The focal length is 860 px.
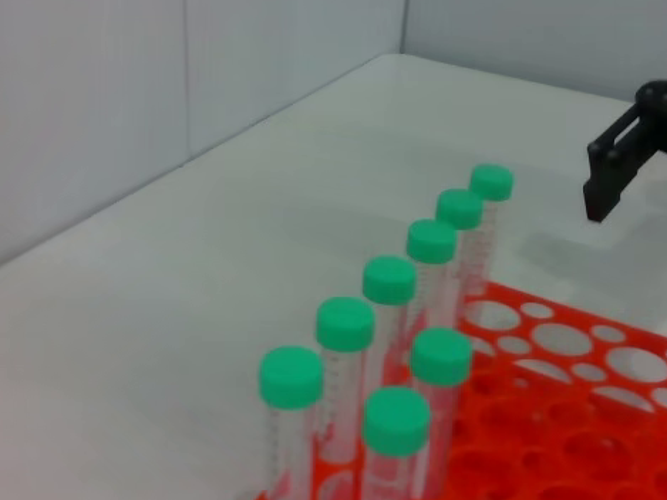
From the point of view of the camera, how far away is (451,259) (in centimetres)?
36.4

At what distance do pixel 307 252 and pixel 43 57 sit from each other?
7.82 inches

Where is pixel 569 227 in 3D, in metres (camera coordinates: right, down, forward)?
(0.173, -0.016, 0.634)

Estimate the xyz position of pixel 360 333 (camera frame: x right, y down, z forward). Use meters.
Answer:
(0.009, 0.029, 0.299)

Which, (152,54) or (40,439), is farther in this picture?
(152,54)

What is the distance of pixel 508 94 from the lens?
882mm

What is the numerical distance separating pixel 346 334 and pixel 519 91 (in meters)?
0.648

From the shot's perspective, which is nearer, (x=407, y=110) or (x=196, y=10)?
(x=196, y=10)

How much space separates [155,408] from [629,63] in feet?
2.133

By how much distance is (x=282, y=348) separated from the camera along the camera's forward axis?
0.920ft

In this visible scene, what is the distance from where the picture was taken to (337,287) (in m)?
0.542

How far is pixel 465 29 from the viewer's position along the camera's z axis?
3.090ft

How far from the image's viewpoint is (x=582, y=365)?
41.5 cm

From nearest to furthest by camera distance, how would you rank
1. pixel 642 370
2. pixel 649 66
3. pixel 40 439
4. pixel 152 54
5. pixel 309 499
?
pixel 309 499 < pixel 40 439 < pixel 642 370 < pixel 152 54 < pixel 649 66

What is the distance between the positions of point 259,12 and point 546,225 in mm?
288

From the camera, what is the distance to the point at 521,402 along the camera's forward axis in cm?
37.3

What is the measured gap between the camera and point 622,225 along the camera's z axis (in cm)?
64.4

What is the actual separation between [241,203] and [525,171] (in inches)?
9.61

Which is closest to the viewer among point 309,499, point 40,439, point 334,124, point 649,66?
point 309,499

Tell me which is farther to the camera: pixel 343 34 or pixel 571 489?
pixel 343 34

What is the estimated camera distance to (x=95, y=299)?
1.677 ft

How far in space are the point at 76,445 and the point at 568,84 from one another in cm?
68.4

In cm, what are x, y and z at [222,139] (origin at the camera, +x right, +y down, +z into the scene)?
(-9.1, -9.1, 72.0)
